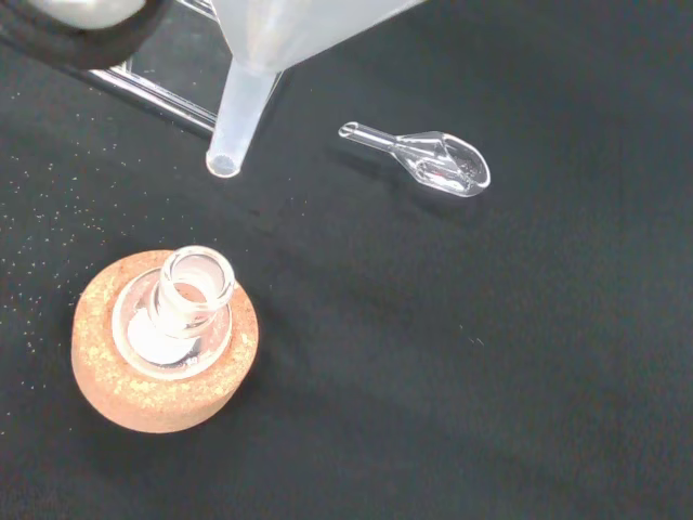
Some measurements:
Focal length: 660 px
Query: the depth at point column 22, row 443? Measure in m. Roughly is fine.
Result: Somewhere near 0.28 m.
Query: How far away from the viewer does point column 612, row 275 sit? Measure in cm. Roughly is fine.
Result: It's roughly 46 cm from the lens.
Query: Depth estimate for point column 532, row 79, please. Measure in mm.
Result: About 550 mm.
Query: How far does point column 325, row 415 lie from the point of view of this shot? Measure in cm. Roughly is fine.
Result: It's about 33 cm away.
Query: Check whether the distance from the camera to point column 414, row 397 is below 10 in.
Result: no
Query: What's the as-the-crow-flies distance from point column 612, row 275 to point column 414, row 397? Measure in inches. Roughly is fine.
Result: My estimate is 8 in.
